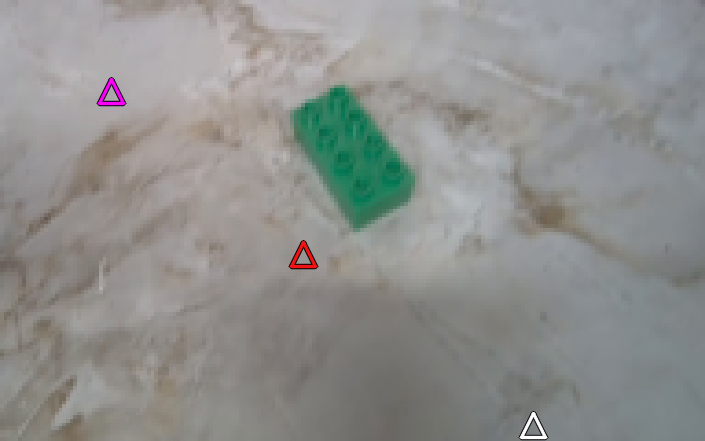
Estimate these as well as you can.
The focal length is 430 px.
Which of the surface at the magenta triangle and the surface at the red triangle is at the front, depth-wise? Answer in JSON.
{"answer": "surface at the red triangle"}
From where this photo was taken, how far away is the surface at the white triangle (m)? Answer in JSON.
{"answer_m": 0.180}
